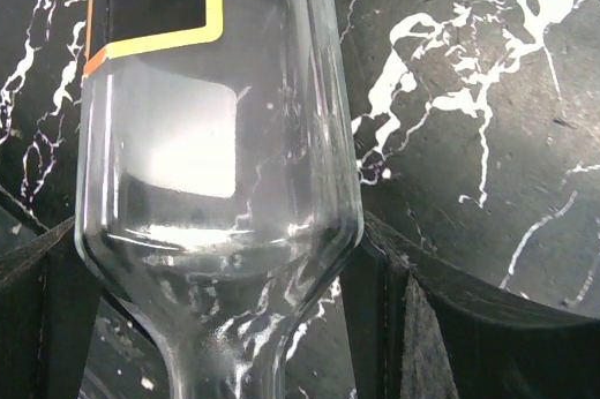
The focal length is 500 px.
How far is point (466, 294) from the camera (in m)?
0.082
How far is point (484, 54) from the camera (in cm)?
21.8
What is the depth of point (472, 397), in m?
0.061
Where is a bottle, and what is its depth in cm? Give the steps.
Location: (220, 196)
Edges: (80, 155), (353, 155)
Size in pixels = 353 - 80 = 273 px
Real size ≈ 6.4 cm
Distance from the camera = focal length × real size / size in pixels = 500 × 6.4 / 273 = 11.7 cm
